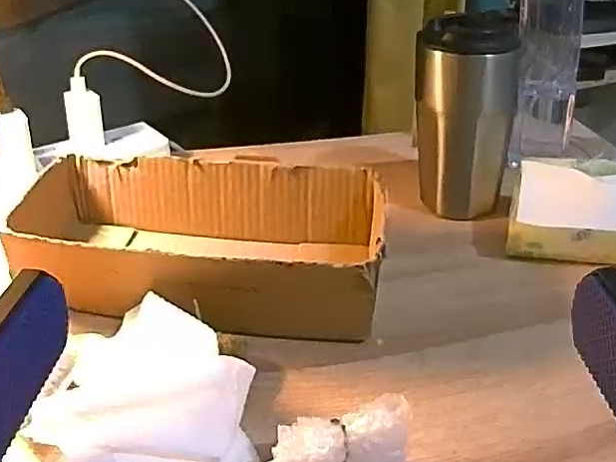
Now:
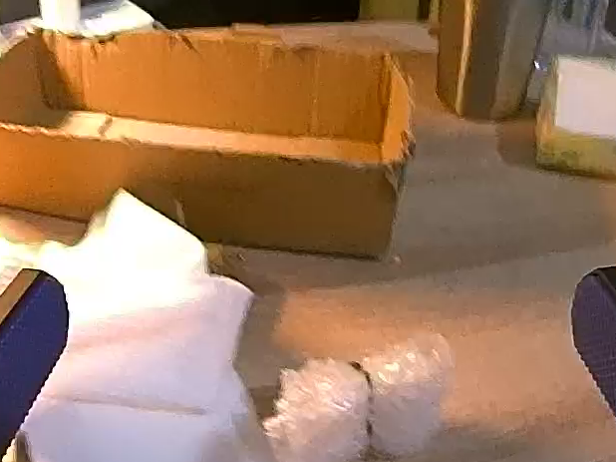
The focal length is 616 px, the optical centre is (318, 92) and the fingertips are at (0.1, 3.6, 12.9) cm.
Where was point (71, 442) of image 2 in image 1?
out of view
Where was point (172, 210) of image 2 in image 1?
[191, 306]
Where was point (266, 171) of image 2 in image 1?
[265, 273]
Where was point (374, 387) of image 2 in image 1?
[348, 435]
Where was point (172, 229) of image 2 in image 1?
[191, 321]
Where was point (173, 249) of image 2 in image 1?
[192, 337]
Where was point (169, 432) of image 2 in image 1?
out of view
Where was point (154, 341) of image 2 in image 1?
[175, 405]
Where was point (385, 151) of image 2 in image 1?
[370, 252]
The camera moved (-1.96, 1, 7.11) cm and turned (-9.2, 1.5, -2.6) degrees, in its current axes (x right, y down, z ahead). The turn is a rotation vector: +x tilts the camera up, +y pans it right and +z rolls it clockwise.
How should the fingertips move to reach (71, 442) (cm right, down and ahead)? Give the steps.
Match in image 1: out of view, so can't triangulate
Depth: about 18.4 cm
Right of the camera: about -9.0 cm
Down from the camera: about 12.7 cm
From the fingertips = (right, down, depth) - fingertips = (-9.0, 12.7, 18.4) - (0.1, 3.6, 12.9) = (-9.1, 9.1, 5.5) cm
Between the fingers? no
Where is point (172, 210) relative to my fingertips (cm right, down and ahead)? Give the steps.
Match in image 1: (191, 306)
Lens distortion: too large to triangulate
Depth: about 31.7 cm
Right of the camera: about -7.7 cm
Down from the camera: about 6.2 cm
From the fingertips = (right, down, depth) - fingertips = (-7.7, 6.2, 31.7) - (0.1, 3.6, 12.9) = (-7.8, 2.6, 18.8) cm
Between the fingers? no
